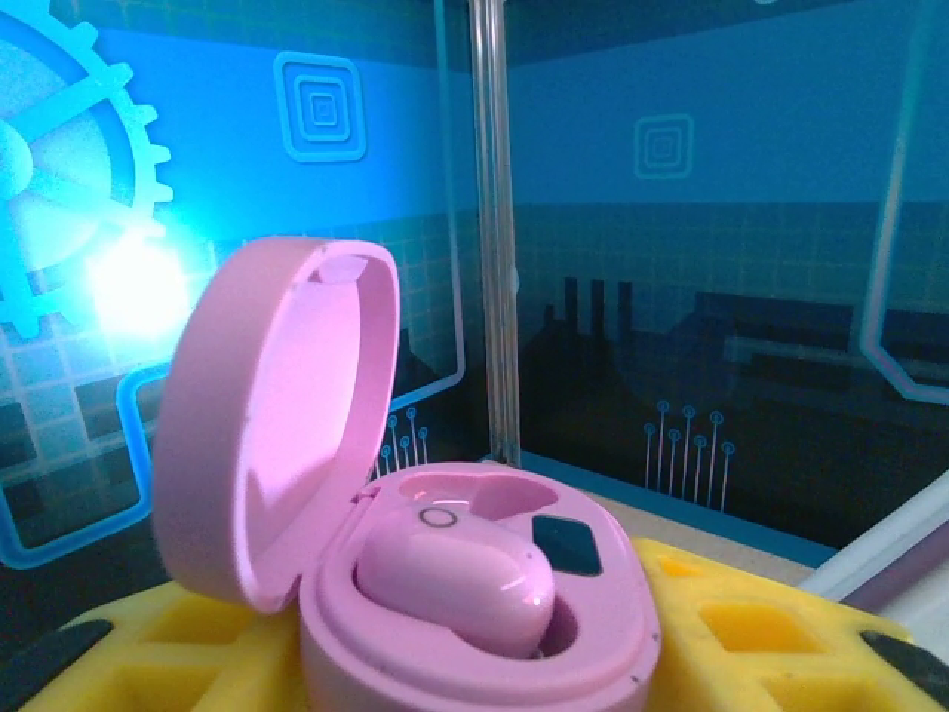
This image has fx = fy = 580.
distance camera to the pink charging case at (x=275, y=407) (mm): 72
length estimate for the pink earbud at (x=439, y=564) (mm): 21
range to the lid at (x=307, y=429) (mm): 84
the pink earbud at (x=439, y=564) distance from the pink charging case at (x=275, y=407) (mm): 29
